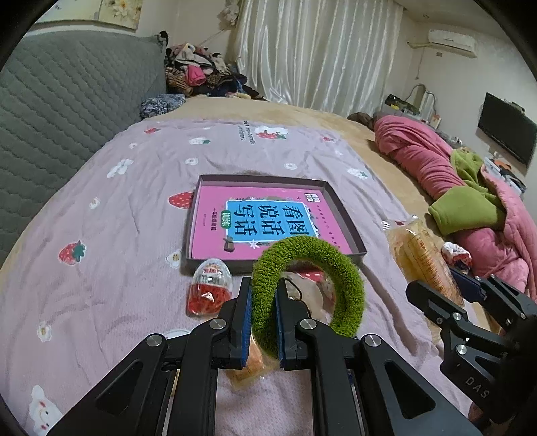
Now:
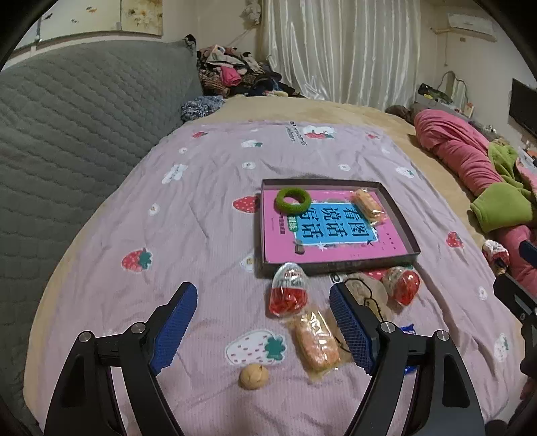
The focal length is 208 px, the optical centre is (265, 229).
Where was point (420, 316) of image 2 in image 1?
[365, 321]
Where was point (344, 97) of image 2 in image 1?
[308, 103]
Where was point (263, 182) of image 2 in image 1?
[201, 177]
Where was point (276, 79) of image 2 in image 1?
[241, 81]
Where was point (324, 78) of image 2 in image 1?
[290, 83]
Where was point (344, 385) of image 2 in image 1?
[273, 396]
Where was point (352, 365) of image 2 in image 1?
[281, 373]
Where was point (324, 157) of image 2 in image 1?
[270, 156]
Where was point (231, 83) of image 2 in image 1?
[195, 82]
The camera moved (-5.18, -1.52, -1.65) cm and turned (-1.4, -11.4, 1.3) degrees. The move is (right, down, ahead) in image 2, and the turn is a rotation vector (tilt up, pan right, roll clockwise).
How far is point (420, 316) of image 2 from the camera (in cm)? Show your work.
Match in image 1: (365, 321)
Lens distortion: too large to triangulate
Depth ≈ 24.6 cm
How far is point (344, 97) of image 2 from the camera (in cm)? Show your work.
Match in image 1: (308, 103)
Lens distortion: too large to triangulate
Depth ≈ 211.0 cm
